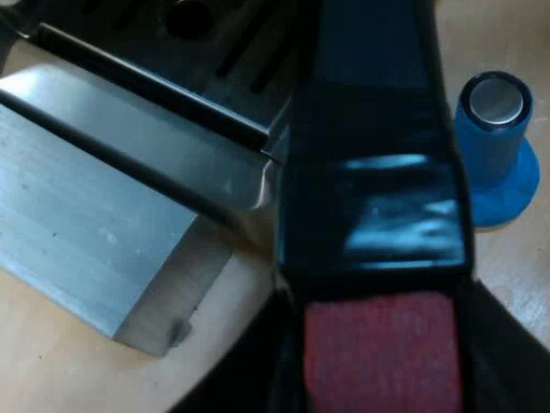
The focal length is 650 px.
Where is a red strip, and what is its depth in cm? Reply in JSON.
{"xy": [382, 353], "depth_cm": 8.2}
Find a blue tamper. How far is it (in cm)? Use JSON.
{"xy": [495, 100], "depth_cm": 22.6}
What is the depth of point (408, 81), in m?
0.098
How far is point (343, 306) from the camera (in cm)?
8.4
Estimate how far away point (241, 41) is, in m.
0.257
